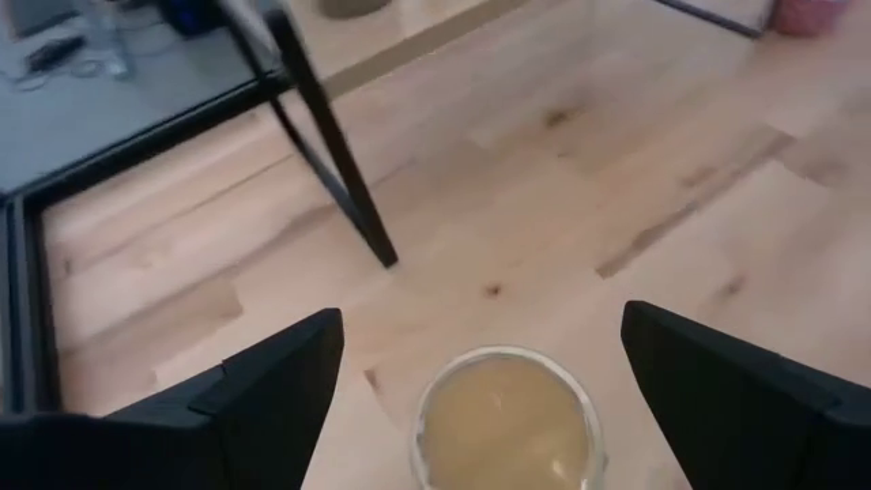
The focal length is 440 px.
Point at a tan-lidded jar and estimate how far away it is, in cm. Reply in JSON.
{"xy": [506, 436], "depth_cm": 13.8}
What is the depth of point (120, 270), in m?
0.351
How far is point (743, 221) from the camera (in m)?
0.291
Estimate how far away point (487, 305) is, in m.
0.285
